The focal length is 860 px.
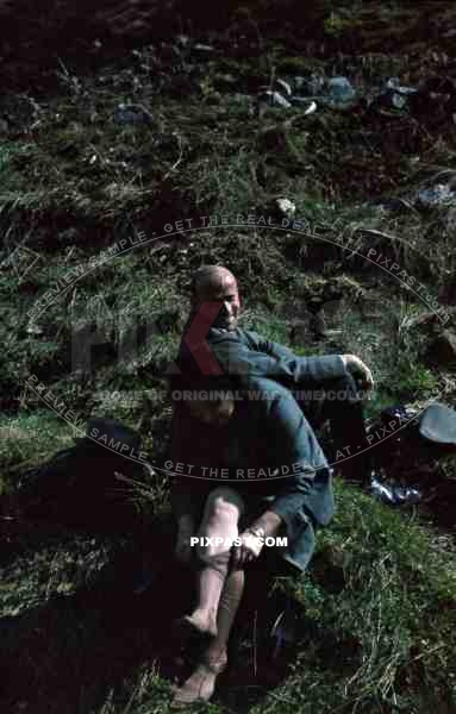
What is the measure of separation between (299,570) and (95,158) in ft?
10.9

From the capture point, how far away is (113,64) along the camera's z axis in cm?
651

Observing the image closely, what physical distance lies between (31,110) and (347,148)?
233 cm

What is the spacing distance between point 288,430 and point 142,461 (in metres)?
0.97

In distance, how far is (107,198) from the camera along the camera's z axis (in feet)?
17.9

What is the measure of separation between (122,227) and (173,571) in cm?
244

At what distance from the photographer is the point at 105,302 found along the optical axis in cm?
495

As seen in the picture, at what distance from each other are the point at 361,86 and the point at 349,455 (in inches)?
123

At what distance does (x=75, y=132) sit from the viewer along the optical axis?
231 inches

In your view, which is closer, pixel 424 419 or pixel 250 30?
pixel 424 419

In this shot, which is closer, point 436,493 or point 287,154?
point 436,493

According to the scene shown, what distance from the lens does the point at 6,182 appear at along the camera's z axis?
5672 mm

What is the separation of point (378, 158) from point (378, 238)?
0.84 metres

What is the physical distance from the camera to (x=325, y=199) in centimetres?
535

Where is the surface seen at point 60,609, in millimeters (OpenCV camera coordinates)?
(-718, 1082, 3684)

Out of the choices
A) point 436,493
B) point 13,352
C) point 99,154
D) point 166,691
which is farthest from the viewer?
point 99,154

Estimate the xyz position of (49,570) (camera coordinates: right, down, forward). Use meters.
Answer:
(-0.79, 0.94, 3.81)

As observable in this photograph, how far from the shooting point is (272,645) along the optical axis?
341 cm

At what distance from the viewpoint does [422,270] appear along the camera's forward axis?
485 cm

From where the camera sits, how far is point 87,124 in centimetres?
601

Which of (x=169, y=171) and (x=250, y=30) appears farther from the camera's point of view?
(x=250, y=30)

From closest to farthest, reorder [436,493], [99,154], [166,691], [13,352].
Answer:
[166,691] < [436,493] < [13,352] < [99,154]

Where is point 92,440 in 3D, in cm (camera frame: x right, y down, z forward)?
(-64, 39, 404)
